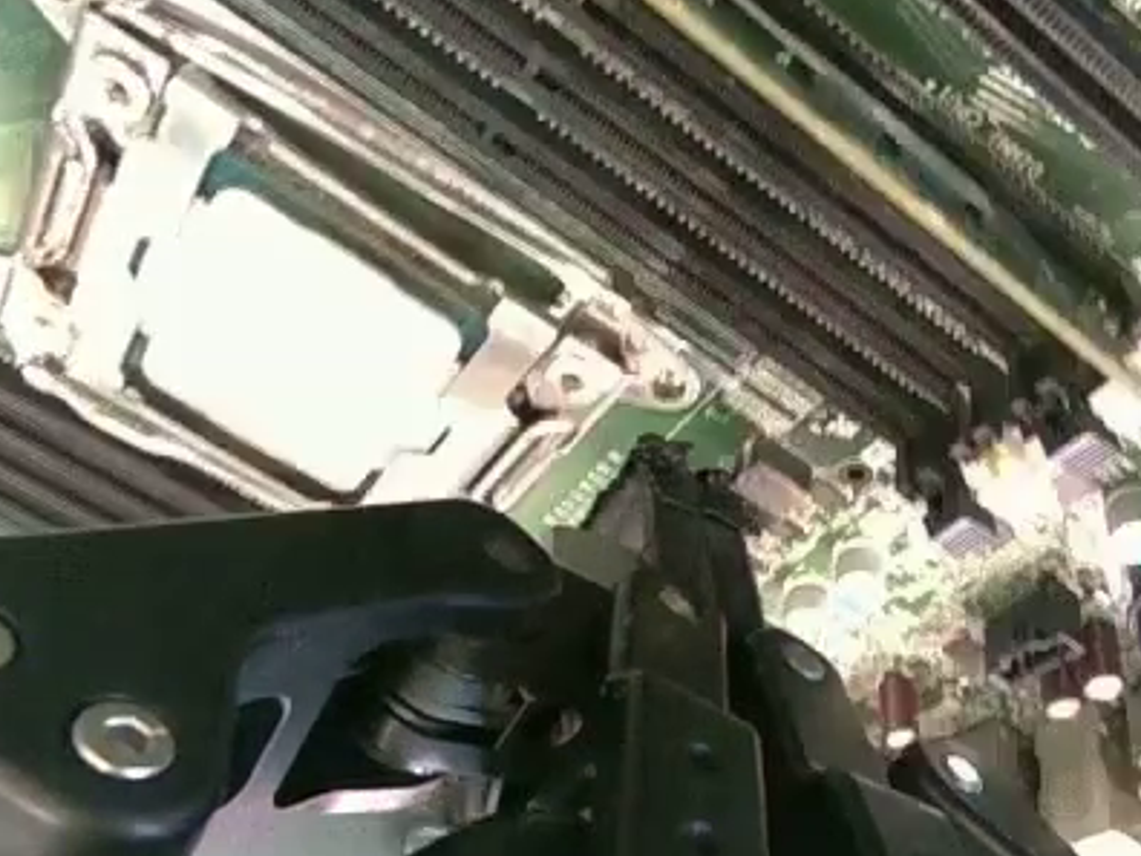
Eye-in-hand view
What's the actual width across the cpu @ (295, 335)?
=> approx. 4.4 cm
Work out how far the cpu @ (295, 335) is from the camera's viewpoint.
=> approx. 16.4 cm
